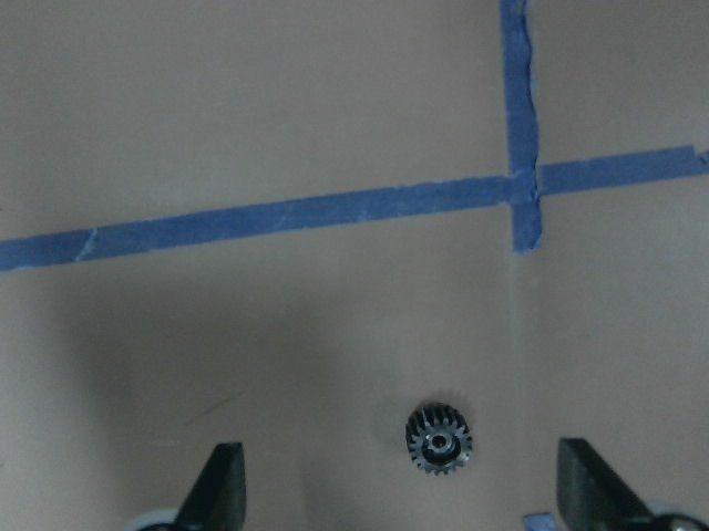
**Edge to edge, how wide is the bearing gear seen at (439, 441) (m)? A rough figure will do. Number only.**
0.02

